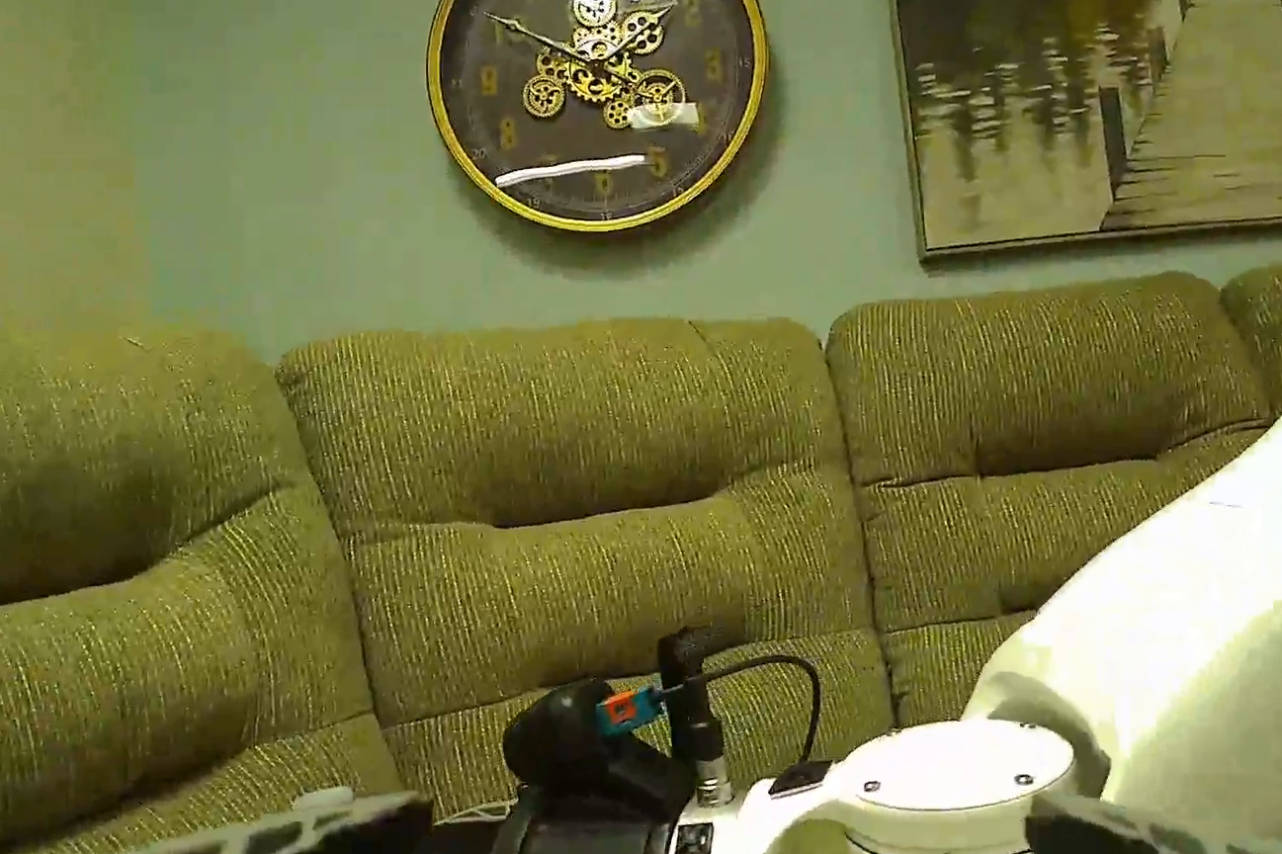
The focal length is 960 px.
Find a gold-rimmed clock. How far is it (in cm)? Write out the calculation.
Location: (599, 51)
Opposite edges: (428, 62), (767, 62)
Span in pixels = 767 - 428 = 339 px
True span ~ 59.4 cm
Distance = focal length * true span / span in pixels = 960 * 59.4 / 339 = 168.2 cm
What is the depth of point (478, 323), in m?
1.729
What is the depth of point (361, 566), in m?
1.057
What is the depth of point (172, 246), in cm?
174.0
